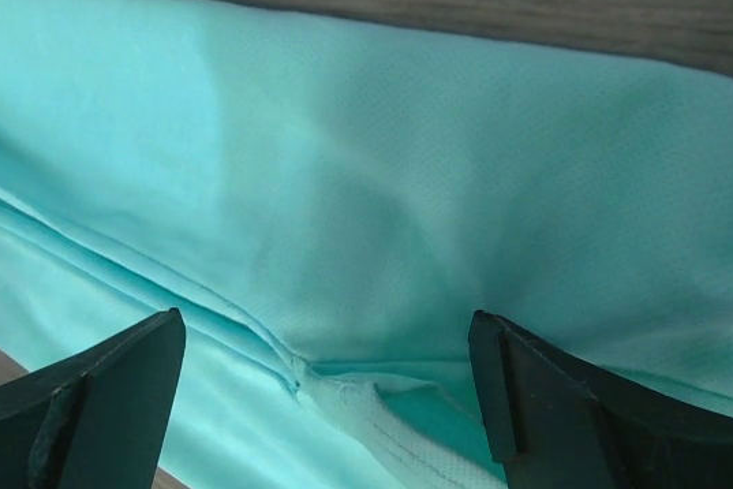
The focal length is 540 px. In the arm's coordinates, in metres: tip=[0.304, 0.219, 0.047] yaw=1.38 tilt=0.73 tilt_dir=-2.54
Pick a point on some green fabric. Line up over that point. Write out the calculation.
Green fabric: at (329, 187)
Spot straight below the gripper: (370, 290)
Gap right in the picture ≈ -0.016 m
Gap up in the picture ≈ 0.031 m
Picture right, in the arm's axes = (cos(yaw), sin(yaw)) = (cos(1.38), sin(1.38)) = (0.190, 0.982)
Picture up, in the arm's axes = (-sin(yaw), cos(yaw)) = (-0.982, 0.190)
Move = gap right · picture right + gap up · picture up = -0.016 · (0.190, 0.982) + 0.031 · (-0.982, 0.190) = (-0.033, -0.010) m
Goal = tip + move = (0.304, 0.219) + (-0.033, -0.010) = (0.271, 0.209) m
Distance to move = √((-0.033)² + (-0.010)²) = 0.034 m
Lined up before moving (within 0.02 m)? 0.034 ≥ 0.02, so no
